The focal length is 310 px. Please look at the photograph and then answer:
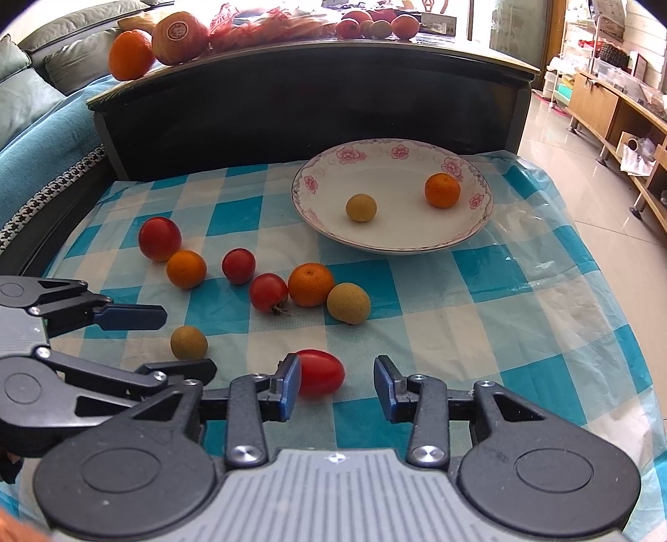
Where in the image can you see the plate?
[417,242]

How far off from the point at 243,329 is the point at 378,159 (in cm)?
23.2

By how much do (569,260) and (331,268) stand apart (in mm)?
214

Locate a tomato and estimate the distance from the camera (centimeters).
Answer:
(319, 372), 17.2 centimeters

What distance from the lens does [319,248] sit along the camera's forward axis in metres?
0.266

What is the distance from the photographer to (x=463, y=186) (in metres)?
0.276

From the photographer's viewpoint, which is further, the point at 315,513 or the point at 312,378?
the point at 312,378

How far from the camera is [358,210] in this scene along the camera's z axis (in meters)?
0.260

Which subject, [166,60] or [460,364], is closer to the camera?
[460,364]

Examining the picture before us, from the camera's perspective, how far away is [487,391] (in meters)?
0.082

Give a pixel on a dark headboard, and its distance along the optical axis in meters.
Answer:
[292, 104], 0.316 meters

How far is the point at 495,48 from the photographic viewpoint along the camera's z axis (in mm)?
1718

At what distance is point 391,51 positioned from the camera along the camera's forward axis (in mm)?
253

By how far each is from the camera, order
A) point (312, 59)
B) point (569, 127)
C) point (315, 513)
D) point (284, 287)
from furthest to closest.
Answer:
point (569, 127), point (312, 59), point (284, 287), point (315, 513)

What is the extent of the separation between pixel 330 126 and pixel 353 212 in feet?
0.486

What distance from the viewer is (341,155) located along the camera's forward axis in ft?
1.032

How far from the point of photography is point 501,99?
27.9 cm

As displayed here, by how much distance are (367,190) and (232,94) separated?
0.208 metres

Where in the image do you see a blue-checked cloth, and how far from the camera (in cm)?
(459, 292), 22.4 cm

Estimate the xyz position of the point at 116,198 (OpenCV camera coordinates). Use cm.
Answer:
(-31.8, -13.2, 35.4)

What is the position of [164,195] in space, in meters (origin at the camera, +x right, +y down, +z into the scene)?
(-0.219, -0.120, 0.342)
